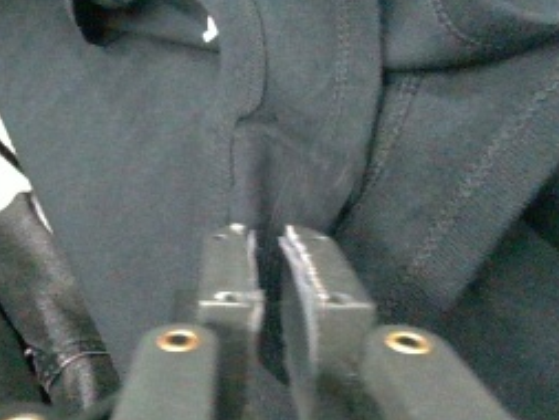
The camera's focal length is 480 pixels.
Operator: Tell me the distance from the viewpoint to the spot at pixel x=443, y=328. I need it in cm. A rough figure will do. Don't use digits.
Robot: Eleven centimetres
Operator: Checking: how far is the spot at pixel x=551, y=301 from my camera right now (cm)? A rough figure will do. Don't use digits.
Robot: Thirteen centimetres
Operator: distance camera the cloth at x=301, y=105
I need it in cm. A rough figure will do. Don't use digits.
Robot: Fourteen centimetres
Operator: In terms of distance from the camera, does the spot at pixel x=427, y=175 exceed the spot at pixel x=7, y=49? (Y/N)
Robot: N
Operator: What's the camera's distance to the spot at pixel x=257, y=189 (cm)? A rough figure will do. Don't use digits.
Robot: Fourteen centimetres
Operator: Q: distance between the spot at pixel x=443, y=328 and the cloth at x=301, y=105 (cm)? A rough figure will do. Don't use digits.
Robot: Seven centimetres
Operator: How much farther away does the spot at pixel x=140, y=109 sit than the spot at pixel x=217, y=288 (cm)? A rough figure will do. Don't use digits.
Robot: Twelve centimetres
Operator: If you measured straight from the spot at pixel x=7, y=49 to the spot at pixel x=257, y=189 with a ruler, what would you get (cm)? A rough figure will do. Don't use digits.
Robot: Twenty centimetres
